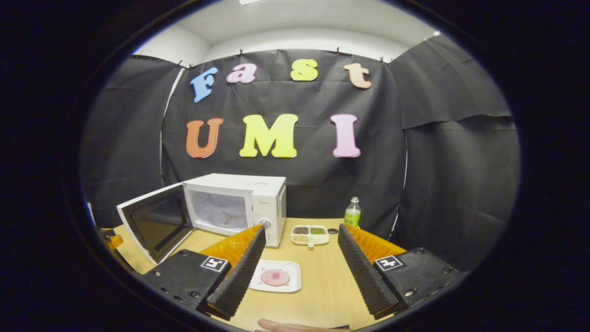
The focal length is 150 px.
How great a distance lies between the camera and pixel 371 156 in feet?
2.718

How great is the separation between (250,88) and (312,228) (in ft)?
3.404

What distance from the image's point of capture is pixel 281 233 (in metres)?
0.573

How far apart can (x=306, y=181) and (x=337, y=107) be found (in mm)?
564

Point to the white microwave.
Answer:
(239, 203)

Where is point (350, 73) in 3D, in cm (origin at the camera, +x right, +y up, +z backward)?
(38.9, 77.1, -79.1)

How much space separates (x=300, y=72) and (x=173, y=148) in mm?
1080

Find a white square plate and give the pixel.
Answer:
(290, 267)

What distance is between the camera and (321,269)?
0.359 metres

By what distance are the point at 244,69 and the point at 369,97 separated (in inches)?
36.00

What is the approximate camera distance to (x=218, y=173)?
891 millimetres

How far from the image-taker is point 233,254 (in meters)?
0.082

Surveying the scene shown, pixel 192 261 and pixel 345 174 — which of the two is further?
pixel 345 174

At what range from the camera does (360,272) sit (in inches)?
2.72

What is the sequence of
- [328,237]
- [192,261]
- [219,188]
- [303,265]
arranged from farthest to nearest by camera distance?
[328,237], [219,188], [303,265], [192,261]

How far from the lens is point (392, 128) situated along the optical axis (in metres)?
0.796

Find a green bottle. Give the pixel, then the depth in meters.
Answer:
(352,213), 0.537 meters

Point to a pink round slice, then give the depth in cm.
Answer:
(274,276), 31.8 cm

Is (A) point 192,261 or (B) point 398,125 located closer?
(A) point 192,261

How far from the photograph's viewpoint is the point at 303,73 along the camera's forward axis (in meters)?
0.820

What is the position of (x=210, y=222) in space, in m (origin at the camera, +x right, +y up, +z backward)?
(-0.390, -0.276, -0.554)
